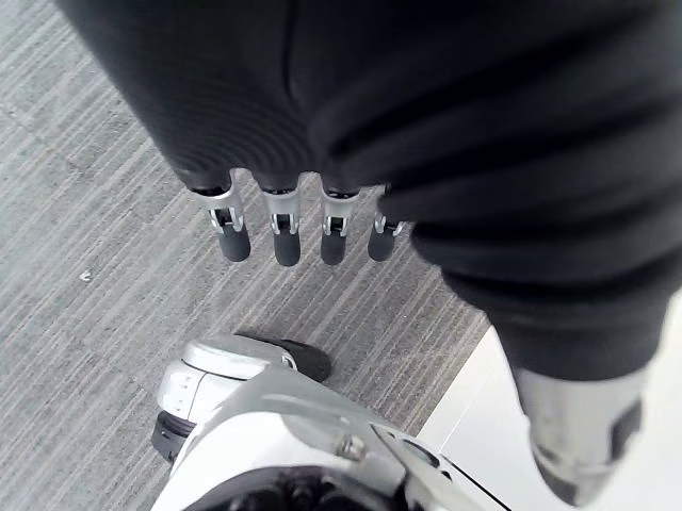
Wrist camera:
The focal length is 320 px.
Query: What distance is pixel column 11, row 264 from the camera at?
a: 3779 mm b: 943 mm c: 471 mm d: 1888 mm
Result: c
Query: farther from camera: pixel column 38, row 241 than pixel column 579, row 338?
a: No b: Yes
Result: b
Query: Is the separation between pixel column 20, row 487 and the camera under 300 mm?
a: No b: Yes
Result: a
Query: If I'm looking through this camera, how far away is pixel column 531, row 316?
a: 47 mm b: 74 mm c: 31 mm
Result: b
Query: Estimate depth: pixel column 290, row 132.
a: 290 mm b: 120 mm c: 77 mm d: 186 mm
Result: c
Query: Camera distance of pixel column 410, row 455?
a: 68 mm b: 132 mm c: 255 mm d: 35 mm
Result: b
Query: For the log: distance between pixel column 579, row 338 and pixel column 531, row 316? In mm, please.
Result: 12 mm
